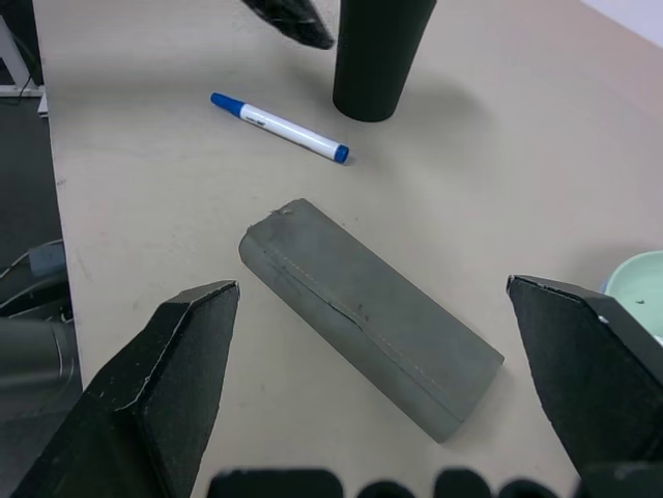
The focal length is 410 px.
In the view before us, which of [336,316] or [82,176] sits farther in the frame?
[82,176]

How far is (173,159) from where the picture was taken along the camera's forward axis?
0.971 feet

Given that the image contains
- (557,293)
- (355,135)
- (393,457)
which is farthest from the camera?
(355,135)

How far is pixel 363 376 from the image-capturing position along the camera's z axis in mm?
217

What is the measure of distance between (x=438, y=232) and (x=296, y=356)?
5.24 inches

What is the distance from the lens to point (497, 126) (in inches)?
14.55

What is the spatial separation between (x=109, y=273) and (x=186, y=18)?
11.91 inches

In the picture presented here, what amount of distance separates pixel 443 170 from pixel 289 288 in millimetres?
173

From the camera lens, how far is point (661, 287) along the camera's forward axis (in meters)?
0.262

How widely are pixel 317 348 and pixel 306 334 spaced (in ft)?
0.033

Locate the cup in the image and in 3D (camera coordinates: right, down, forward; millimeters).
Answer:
(378, 47), at (38, -148, 297)

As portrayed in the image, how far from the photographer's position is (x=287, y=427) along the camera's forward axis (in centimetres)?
19.6

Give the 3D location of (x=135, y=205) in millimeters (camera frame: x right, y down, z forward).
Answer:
(-126, -29, 268)

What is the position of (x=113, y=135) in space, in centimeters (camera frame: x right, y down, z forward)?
(-16.0, -8.6, 30.3)

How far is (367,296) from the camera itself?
0.222 m

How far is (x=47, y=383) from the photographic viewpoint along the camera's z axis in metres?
0.382

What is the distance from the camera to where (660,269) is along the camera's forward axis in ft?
0.869
